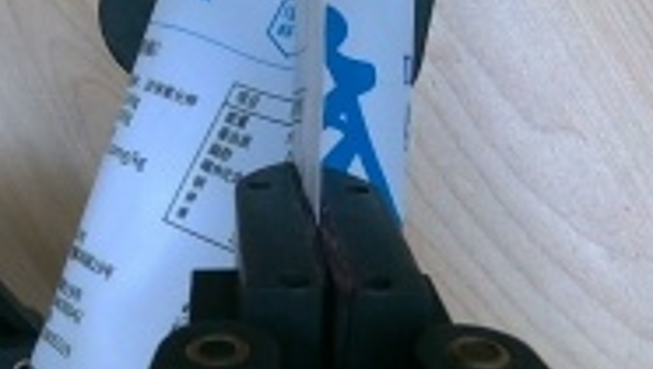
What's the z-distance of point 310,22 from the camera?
11.4 centimeters
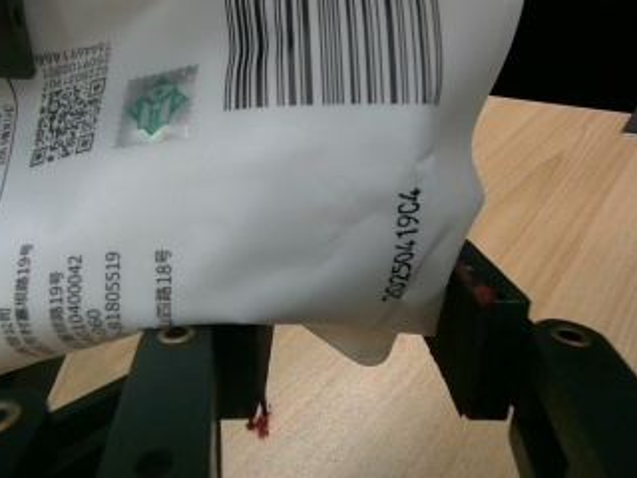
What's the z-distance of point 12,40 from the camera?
6.0 centimeters
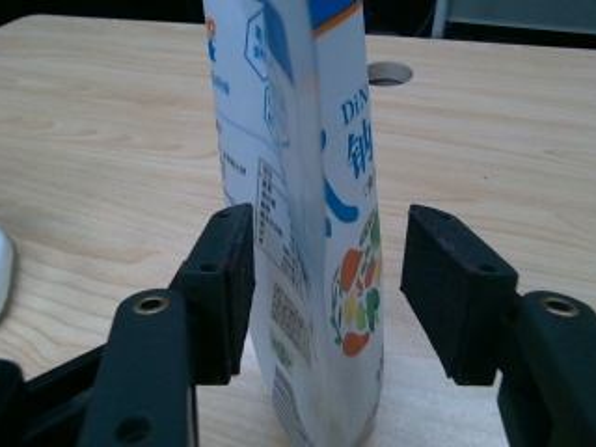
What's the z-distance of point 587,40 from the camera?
128.6 centimeters
